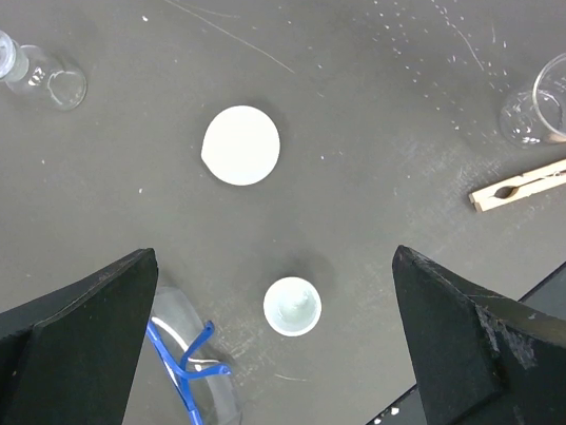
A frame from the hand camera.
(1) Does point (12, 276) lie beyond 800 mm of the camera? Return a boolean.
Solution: false
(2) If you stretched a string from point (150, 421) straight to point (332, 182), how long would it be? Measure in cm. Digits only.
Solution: 27.6
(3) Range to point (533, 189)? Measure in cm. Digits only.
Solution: 31.9
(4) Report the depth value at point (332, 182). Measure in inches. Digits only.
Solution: 13.9
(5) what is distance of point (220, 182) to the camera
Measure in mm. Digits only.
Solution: 367
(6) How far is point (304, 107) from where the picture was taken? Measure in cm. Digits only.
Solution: 35.6
